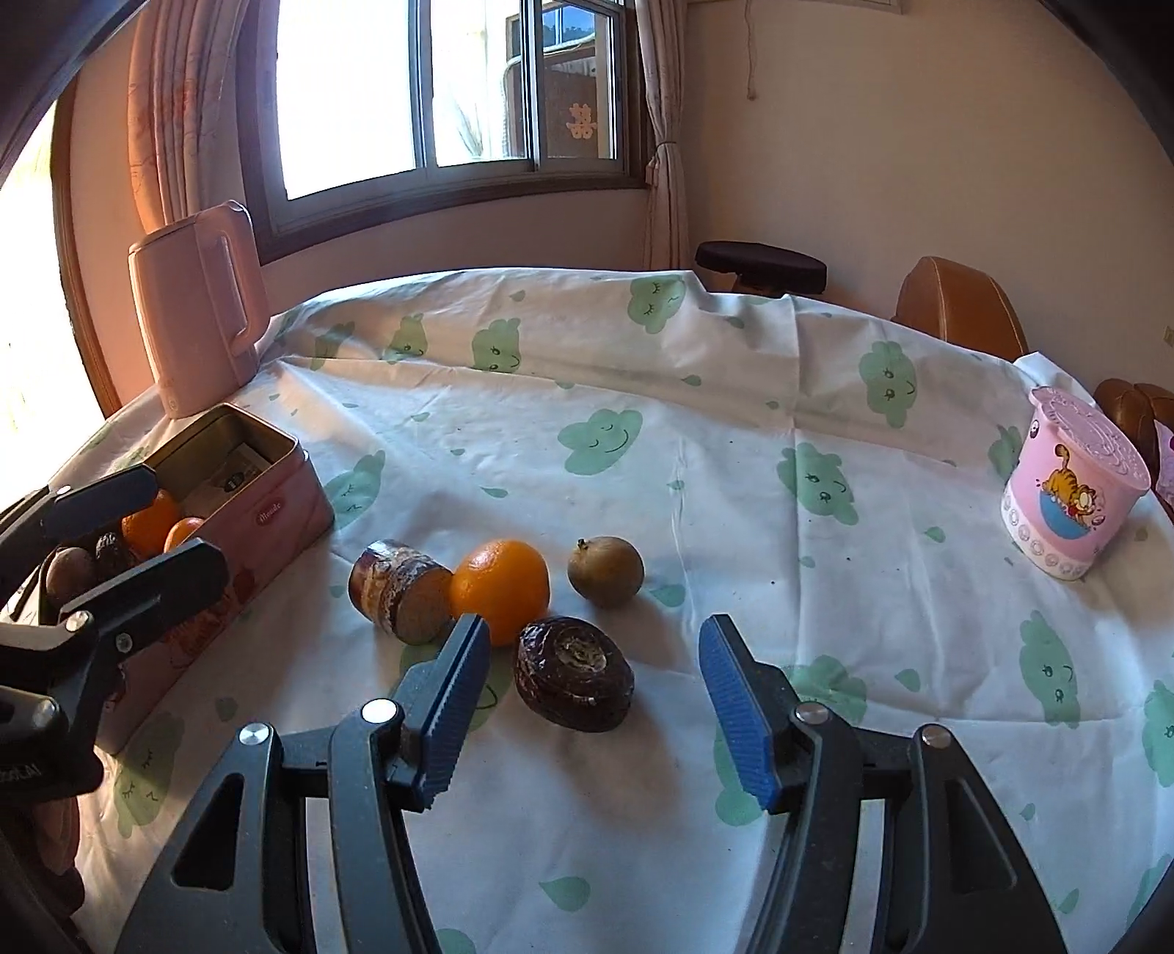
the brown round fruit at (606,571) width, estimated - 2.8 centimetres
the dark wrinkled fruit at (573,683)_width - 3.6 centimetres
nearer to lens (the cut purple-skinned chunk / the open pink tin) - The cut purple-skinned chunk
